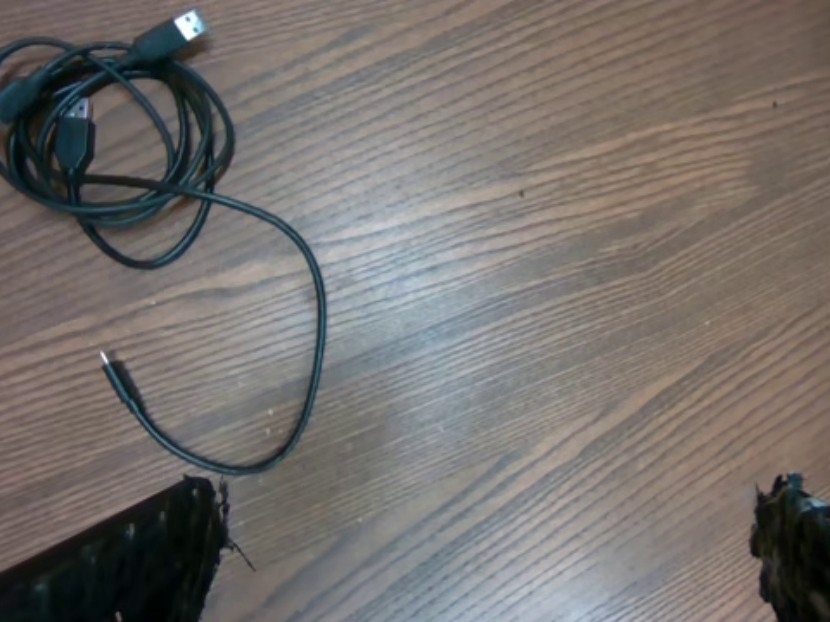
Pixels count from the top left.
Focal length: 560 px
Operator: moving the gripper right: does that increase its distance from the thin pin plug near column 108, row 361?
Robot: Yes.
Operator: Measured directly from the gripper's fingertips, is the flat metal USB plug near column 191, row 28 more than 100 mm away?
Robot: Yes.
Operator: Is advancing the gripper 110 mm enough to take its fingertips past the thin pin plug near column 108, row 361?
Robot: No.
